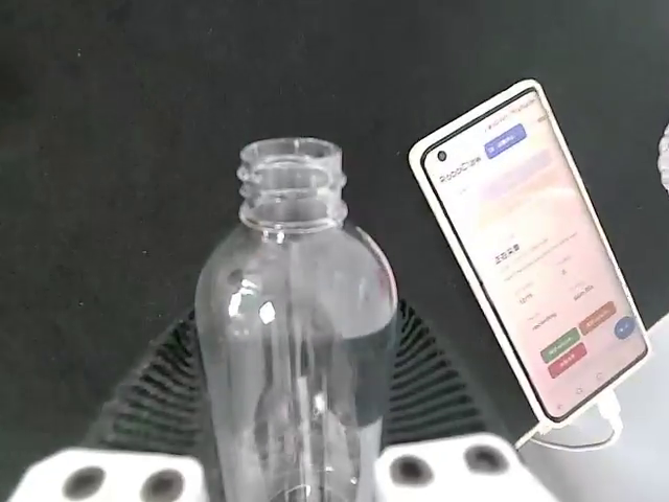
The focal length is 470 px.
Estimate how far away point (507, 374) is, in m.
0.230
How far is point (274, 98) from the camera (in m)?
0.197
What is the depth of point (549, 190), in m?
0.223
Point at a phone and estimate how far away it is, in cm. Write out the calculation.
Pixel: (529, 246)
Endpoints: (468, 111), (606, 388)
Apparent size = √((606 − 468)² + (388 − 111)²) = 309 px
Actual size ≈ 15.5 cm
Depth = focal length × actual size / apparent size = 470 × 15.5 / 309 = 23.6 cm
